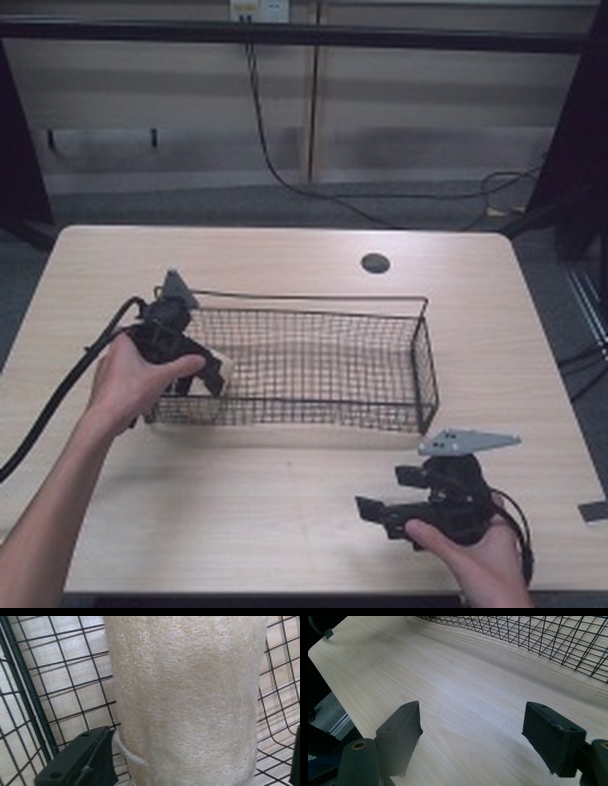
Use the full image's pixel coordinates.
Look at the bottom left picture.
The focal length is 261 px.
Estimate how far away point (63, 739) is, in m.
0.135
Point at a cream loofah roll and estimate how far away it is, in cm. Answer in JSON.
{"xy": [184, 690], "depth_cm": 8.4}
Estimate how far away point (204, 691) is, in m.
0.085
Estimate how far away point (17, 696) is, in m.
0.128
